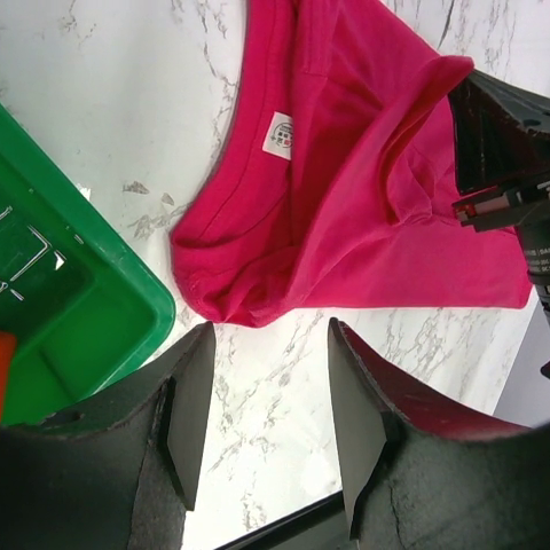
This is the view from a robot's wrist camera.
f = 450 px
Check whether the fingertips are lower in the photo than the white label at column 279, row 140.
Yes.
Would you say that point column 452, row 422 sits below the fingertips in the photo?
Yes.
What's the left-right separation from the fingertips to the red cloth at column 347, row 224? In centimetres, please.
5.8 cm to the right or so.
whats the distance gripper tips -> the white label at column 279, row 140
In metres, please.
0.175 m in a straight line.
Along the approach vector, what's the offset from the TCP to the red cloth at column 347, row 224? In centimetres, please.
Estimated 16.7 cm.
